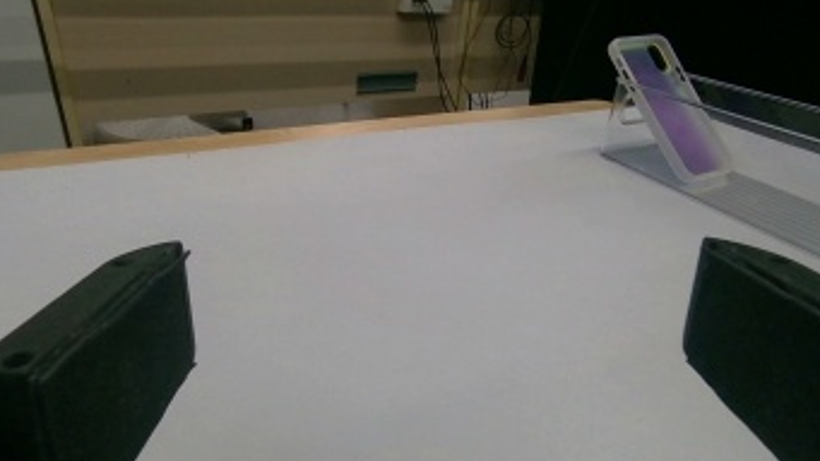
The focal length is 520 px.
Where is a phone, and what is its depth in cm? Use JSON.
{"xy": [652, 78], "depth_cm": 46.5}
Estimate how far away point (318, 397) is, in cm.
21.6
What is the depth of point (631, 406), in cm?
22.1
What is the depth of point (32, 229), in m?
0.314
